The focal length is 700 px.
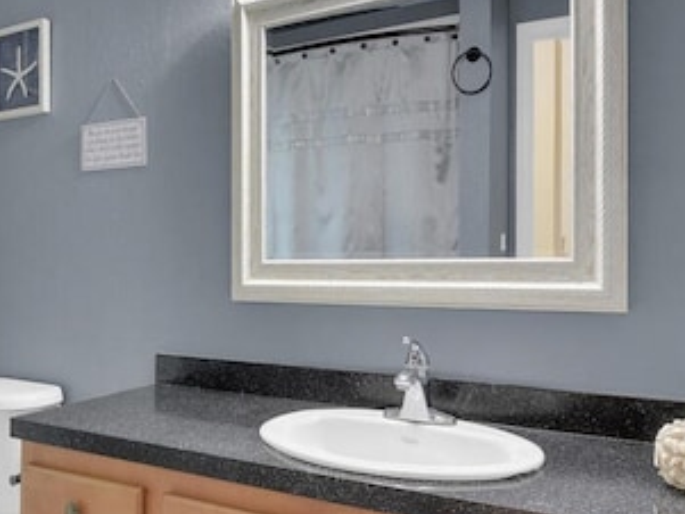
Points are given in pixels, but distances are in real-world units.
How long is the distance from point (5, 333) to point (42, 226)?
0.37 m

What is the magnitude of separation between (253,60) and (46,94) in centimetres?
72

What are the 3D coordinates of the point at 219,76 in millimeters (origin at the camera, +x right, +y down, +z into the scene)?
(-326, -466, 1781)

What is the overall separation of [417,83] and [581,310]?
1.91 ft

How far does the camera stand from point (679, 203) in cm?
142

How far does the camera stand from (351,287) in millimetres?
1627

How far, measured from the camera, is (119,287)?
1888 mm

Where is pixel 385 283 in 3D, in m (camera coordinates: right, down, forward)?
(0.08, 0.06, 1.60)

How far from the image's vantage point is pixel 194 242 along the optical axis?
1805 mm

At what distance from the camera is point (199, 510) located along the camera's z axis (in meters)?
1.17

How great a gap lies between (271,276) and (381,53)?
569 mm

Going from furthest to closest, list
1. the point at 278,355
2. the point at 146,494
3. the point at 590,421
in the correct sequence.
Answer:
1. the point at 278,355
2. the point at 590,421
3. the point at 146,494

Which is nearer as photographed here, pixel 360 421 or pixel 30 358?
pixel 360 421

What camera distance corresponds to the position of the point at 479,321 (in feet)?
5.07

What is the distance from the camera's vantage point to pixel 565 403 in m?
1.45

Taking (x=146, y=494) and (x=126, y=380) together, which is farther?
(x=126, y=380)

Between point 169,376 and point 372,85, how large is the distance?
35.1 inches

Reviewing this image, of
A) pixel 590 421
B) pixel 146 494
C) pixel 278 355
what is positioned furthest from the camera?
pixel 278 355

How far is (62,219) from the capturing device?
198 centimetres

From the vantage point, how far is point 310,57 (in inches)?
66.6

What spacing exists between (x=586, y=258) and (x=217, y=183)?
86cm

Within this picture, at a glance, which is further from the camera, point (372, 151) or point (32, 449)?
point (372, 151)

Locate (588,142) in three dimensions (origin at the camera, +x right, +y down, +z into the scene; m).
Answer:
(0.45, -0.22, 1.46)
